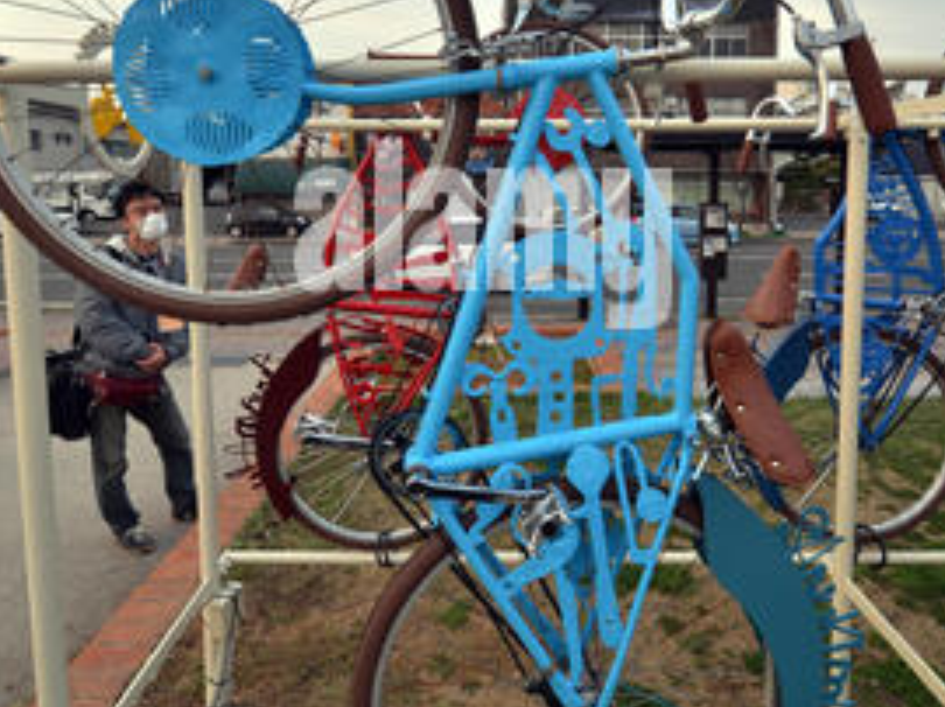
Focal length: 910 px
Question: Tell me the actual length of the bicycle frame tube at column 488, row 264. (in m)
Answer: Looks like 0.475 metres.

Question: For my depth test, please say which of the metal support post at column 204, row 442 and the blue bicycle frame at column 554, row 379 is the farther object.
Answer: I'd go with the metal support post.

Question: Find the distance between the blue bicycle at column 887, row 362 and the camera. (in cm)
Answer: Around 209.3 centimetres.

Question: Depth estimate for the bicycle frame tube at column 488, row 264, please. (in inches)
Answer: The bicycle frame tube at column 488, row 264 sits about 40.5 inches away.

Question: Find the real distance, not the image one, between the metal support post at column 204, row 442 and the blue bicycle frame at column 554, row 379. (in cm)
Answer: My estimate is 99.1 centimetres.

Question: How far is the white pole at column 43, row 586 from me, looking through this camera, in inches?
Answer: It's 50.5 inches away.

